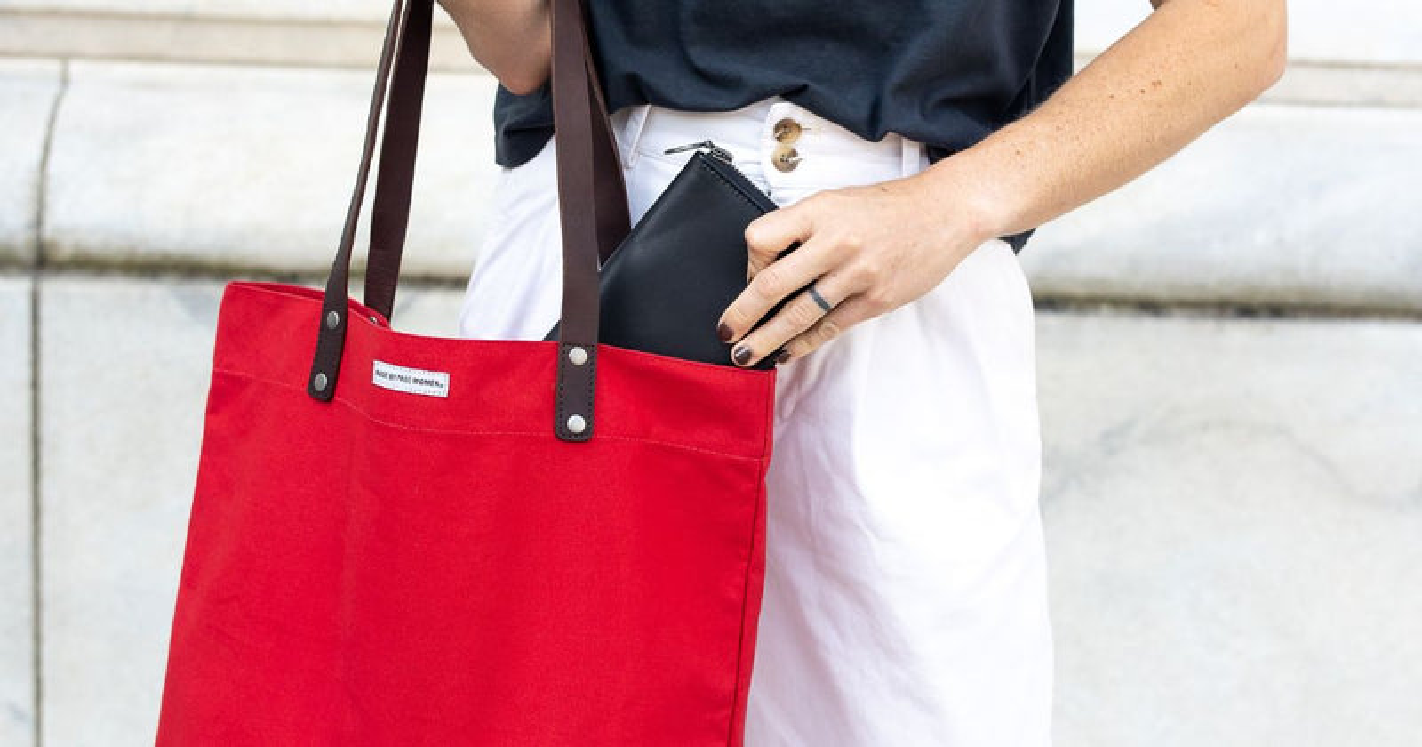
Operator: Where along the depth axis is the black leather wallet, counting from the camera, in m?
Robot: Roughly 1.20 m from the viewpoint.
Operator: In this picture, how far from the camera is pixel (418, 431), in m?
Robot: I'd estimate 1.22 m.
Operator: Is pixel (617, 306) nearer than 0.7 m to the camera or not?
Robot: no
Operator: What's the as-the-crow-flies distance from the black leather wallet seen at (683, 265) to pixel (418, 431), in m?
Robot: It comes to 0.19 m.
